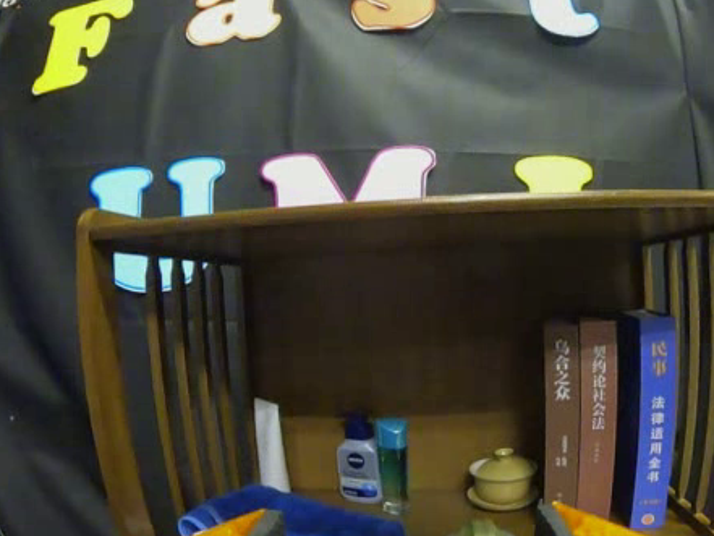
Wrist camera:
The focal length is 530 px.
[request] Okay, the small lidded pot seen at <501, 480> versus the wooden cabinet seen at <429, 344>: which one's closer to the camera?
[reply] The small lidded pot is closer to the camera.
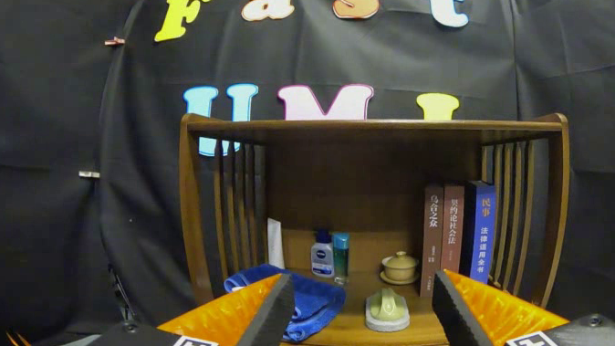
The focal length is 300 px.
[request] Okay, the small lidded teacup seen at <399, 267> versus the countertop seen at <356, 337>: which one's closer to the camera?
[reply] The countertop is closer to the camera.
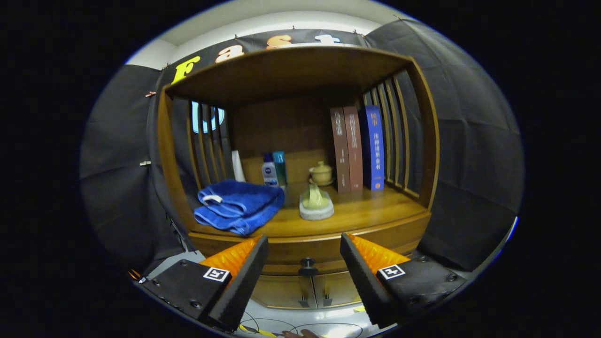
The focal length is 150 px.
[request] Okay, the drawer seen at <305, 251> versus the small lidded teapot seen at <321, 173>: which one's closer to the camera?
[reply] The drawer is closer to the camera.
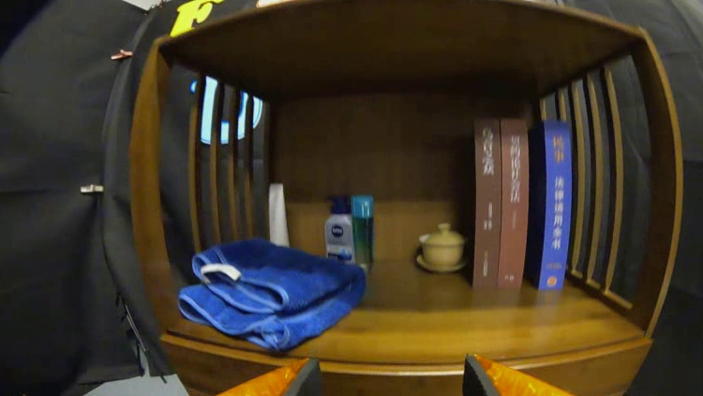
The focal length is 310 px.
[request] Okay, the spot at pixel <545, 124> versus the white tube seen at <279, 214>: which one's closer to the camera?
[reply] The spot at pixel <545, 124> is closer to the camera.
